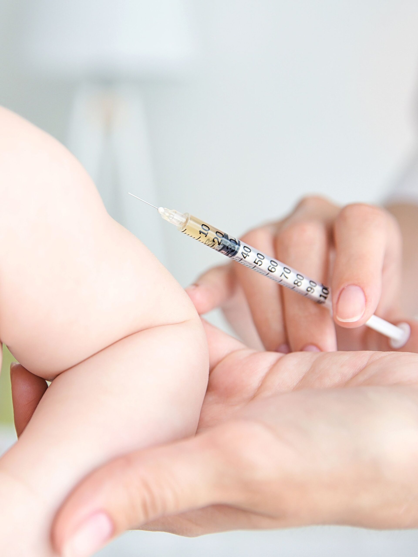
range to the syringe at [270, 267]:
0.257 m
width of the syringe at [270, 267]:
0.006 m
